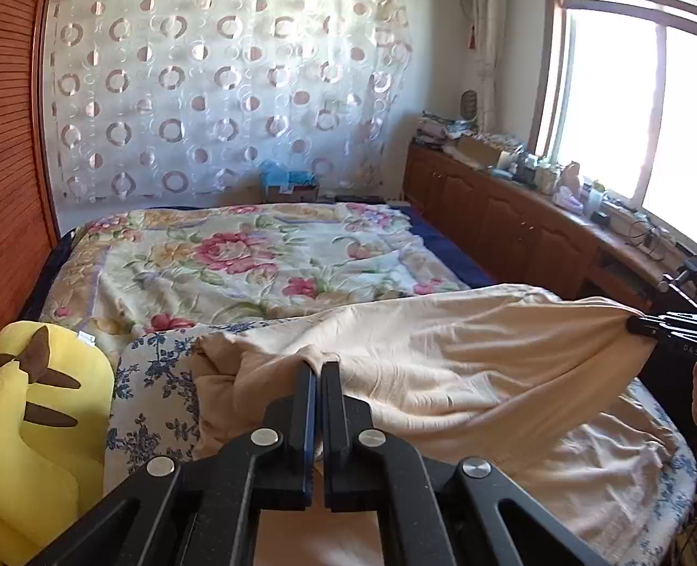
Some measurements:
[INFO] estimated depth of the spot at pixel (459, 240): 191.4cm
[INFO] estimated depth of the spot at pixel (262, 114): 170.9cm
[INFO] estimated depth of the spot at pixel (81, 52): 102.0cm
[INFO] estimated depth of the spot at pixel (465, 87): 203.7cm
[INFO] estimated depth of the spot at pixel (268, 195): 182.1cm
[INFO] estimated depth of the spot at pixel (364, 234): 126.8cm
